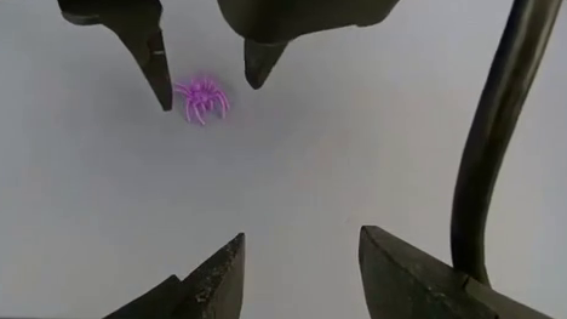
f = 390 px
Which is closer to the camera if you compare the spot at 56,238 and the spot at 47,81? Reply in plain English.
Closer: the spot at 56,238

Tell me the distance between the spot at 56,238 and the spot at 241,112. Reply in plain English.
10.8 cm

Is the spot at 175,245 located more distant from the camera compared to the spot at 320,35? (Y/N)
N

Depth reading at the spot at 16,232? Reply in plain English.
It's 15.5 cm away.

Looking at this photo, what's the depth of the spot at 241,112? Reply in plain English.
21.2 cm from the camera.

